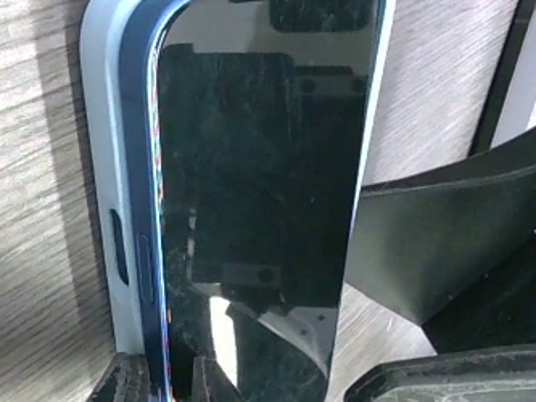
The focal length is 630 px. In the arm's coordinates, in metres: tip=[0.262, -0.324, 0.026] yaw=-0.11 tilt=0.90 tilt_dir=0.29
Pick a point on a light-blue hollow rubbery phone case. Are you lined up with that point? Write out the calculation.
Light-blue hollow rubbery phone case: at (132, 8)
Where the gripper would land, going straight down: (123, 342)
Offset right in the picture ≈ -0.005 m
Offset up in the picture ≈ 0.079 m
Picture right, in the arm's axes = (cos(yaw), sin(yaw)) = (cos(-0.11), sin(-0.11)) = (0.994, -0.110)
Picture up, in the arm's axes = (-sin(yaw), cos(yaw)) = (0.110, 0.994)
Move = offset right * picture right + offset up * picture up = -0.005 * (0.994, -0.110) + 0.079 * (0.110, 0.994) = (0.004, 0.079) m
Goal = tip + move = (0.262, -0.324) + (0.004, 0.079) = (0.266, -0.245) m
Distance to move = sqrt(0.004^2 + 0.079^2) = 0.079 m
Lined up (within 0.02 m)? 0.079 >= 0.02, so no
